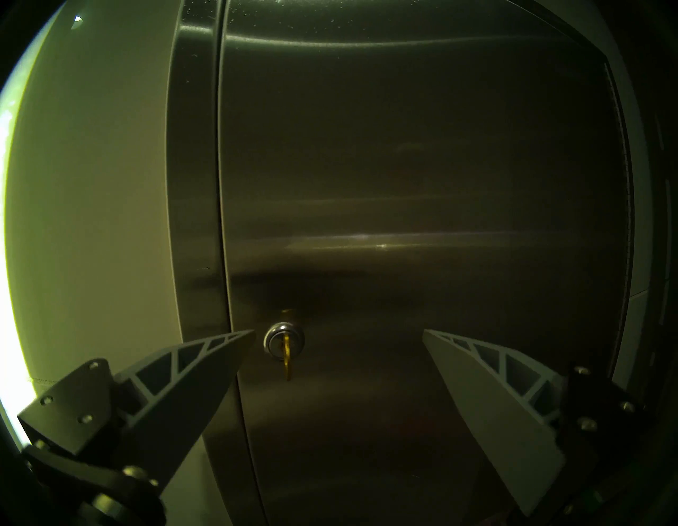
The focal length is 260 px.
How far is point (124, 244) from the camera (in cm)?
11.8
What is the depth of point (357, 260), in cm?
14.1
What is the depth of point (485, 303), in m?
0.164
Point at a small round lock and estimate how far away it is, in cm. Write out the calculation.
Position in the image: (274, 340)
Edge pixels: (265, 335), (302, 348)
Size in pixels = √((302 - 265)² + (348 - 335)²) = 39 px
True size ≈ 2.1 cm
Depth = focal length × true size / size in pixels = 260 × 2.1 / 39 = 14.0 cm
